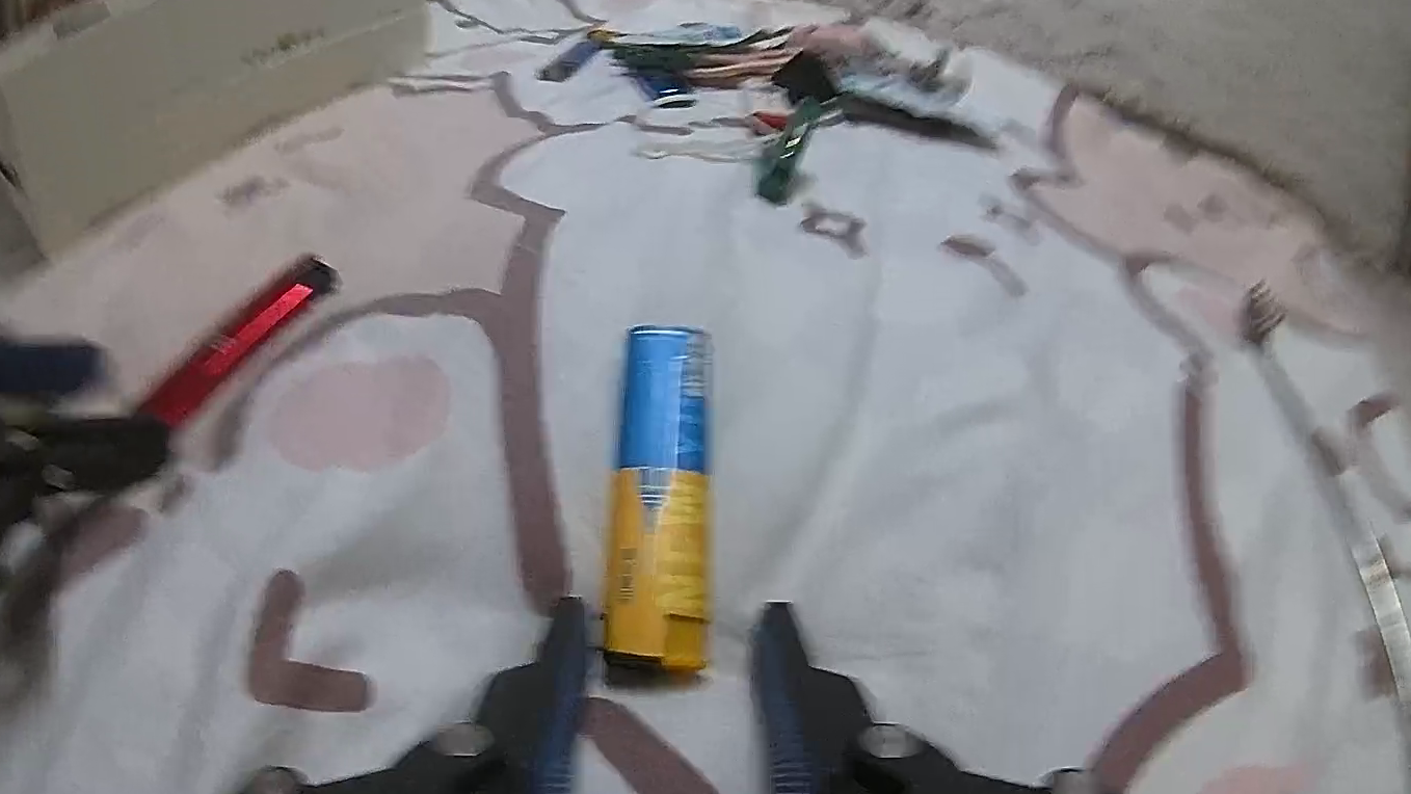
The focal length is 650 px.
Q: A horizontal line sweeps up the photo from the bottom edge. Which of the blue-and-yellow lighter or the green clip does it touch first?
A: the blue-and-yellow lighter
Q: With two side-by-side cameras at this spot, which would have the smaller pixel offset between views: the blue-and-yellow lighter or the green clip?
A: the green clip
